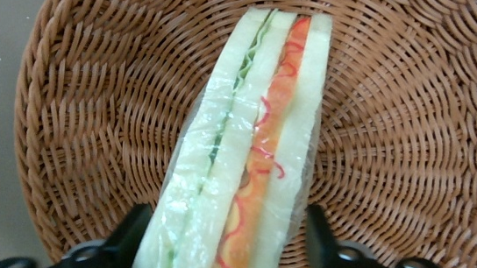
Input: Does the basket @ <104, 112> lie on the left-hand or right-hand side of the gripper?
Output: Left
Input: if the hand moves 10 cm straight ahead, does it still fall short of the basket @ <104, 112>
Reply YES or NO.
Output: NO
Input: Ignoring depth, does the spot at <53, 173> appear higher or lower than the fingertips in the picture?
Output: Higher
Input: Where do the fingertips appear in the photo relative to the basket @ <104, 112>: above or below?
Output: Below
